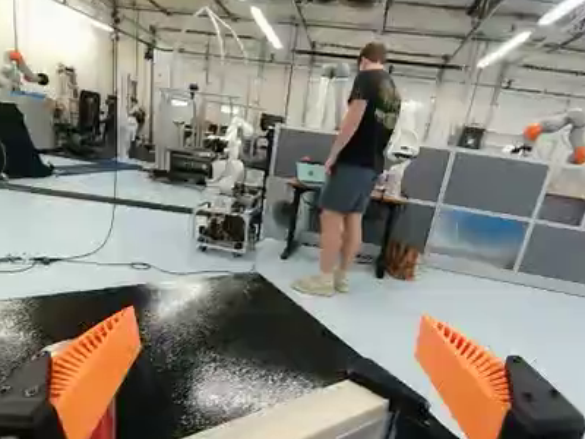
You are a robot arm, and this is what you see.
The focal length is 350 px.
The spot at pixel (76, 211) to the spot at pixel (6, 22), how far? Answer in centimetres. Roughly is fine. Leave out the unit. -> 477
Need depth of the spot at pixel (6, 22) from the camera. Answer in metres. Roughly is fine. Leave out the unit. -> 6.07
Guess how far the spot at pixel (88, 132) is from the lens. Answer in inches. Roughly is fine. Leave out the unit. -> 295
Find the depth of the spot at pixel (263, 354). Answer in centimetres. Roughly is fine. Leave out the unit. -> 47
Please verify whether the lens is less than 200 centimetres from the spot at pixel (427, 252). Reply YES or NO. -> NO
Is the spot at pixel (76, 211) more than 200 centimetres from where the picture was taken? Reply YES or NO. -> YES
